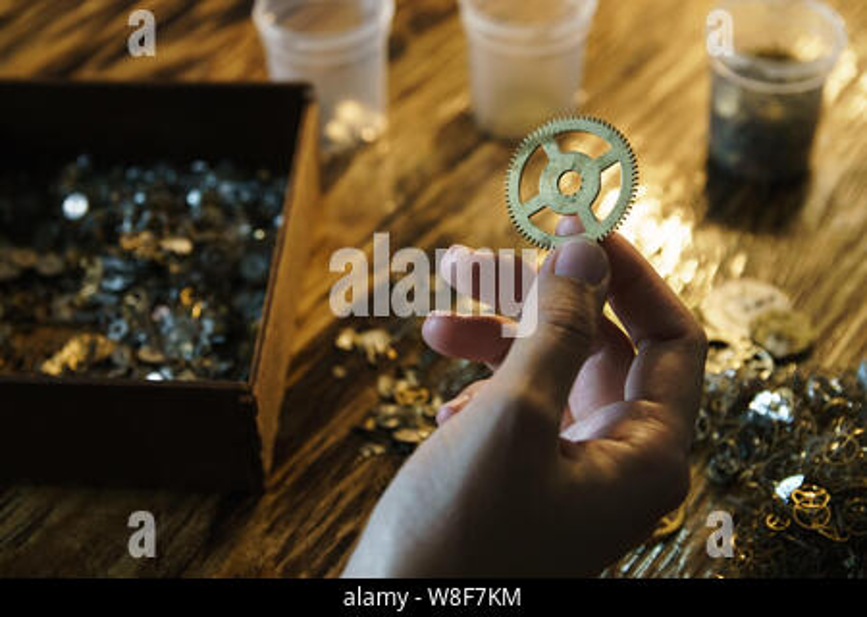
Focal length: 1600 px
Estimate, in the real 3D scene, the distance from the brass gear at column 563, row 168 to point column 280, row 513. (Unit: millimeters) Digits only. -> 188
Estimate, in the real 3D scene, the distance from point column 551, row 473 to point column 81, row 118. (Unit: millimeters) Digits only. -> 384
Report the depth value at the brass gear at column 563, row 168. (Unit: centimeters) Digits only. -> 53.8
